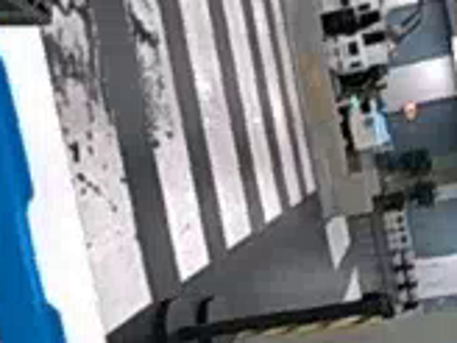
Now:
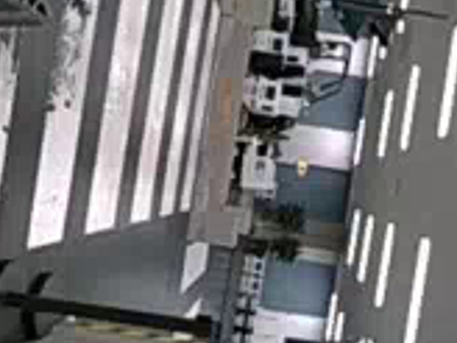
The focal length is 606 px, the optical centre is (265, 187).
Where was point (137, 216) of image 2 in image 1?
[270, 213]
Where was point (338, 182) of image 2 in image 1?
[452, 110]
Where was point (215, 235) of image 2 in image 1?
[350, 205]
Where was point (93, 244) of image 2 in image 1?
[239, 255]
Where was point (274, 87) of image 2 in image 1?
[355, 42]
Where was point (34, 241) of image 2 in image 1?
[186, 272]
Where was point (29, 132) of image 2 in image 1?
[144, 174]
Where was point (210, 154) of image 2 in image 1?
[316, 129]
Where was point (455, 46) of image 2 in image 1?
out of view
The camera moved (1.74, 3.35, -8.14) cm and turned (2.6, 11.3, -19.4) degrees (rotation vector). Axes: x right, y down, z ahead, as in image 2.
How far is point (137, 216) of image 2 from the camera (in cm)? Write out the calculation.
Match in image 1: (270, 213)
Lens distortion: small
With the camera's turn undone = (270, 213) rotated by (-2.6, -11.3, 19.4) degrees = (137, 221)
Shift in y = 221 - 216 = 5 px, too small to triangulate
Depth by eye ~ 452.0 cm
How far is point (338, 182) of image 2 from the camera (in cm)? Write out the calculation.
Match in image 1: (452, 110)
Lens distortion: small
With the camera's turn undone = (452, 110) rotated by (-2.6, -11.3, 19.4) degrees = (338, 184)
Shift in y = 184 - 182 = 2 px, too small to triangulate
Depth by eye ~ 1375.6 cm
